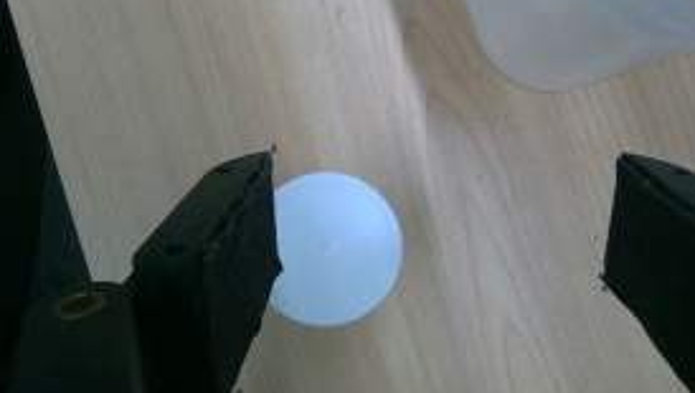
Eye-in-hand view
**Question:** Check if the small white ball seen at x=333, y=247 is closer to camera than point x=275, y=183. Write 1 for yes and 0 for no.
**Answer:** 1

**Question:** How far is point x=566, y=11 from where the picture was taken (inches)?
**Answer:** ~7.8 in

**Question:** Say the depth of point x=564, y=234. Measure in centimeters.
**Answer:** ~20.0 cm

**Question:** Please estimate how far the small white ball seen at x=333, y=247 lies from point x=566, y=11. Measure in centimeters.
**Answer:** ~13.0 cm

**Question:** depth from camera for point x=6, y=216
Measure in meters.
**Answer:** ~0.273 m

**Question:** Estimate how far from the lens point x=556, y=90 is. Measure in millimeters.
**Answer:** ~198 mm

